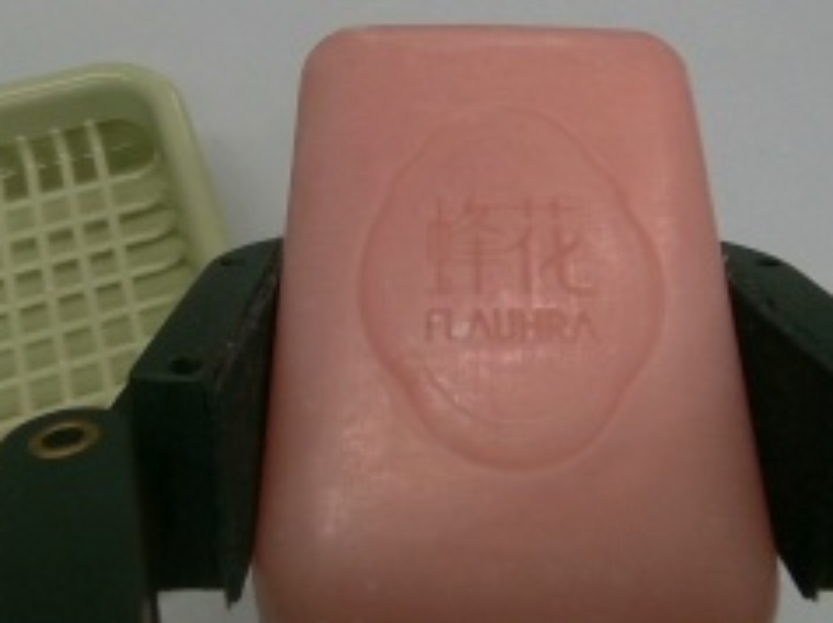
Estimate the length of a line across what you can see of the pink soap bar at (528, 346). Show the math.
Real span ≈ 4.5 cm
Edge pixels: (278, 346), (733, 346)
Apparent span = 733 - 278 = 455 px
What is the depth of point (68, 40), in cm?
24.5
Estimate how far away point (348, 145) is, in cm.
8.0
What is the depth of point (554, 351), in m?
0.070
